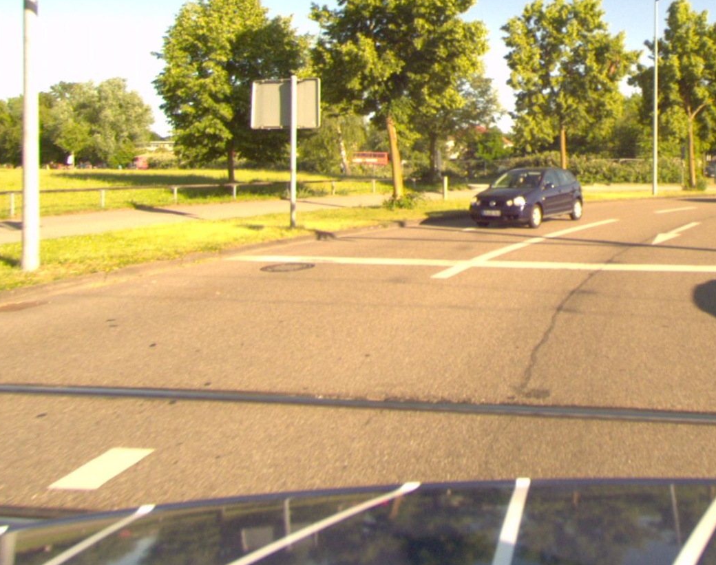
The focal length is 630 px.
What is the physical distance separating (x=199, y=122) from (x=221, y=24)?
3646mm

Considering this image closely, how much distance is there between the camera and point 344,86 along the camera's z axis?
2002 centimetres

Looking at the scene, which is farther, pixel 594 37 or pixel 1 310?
pixel 594 37

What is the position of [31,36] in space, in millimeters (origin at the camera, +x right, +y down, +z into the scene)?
(-4384, -3477, 9744)

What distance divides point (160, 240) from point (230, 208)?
27.0 feet

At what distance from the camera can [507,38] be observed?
2607 cm

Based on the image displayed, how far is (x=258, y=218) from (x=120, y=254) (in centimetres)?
742

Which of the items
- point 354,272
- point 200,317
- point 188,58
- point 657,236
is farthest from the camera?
point 188,58

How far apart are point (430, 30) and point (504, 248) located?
8.09 m

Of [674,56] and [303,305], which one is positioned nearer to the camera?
[303,305]

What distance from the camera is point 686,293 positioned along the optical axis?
784 cm

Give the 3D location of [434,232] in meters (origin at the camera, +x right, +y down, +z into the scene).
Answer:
(1.93, -1.18, 15.46)

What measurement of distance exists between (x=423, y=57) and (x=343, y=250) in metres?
8.02

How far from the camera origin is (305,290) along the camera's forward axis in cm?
901

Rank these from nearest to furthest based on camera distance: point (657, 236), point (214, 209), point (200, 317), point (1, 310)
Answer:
1. point (200, 317)
2. point (1, 310)
3. point (657, 236)
4. point (214, 209)

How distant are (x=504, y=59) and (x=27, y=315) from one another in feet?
76.1

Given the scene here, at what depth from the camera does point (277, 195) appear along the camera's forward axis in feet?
87.9

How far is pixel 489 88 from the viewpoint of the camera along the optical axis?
3072cm

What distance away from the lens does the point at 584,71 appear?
24.2m

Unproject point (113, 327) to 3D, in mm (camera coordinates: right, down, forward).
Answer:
(-2448, 405, 7787)

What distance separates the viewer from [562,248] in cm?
1294

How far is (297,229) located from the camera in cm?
1551

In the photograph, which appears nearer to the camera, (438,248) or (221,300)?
(221,300)
